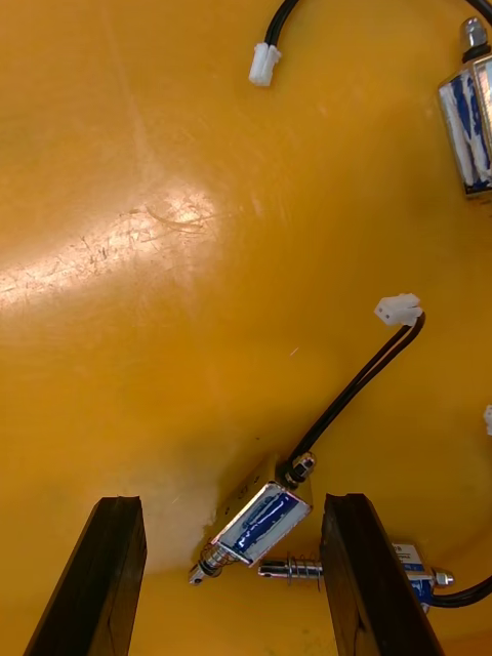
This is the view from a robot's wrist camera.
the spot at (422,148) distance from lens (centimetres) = 10.6
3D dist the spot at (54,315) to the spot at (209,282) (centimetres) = 4.7
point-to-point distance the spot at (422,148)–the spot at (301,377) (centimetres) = 7.1
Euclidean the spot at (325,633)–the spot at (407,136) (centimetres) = 16.4
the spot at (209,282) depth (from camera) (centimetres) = 11.5
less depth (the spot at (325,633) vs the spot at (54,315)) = spot at (54,315)
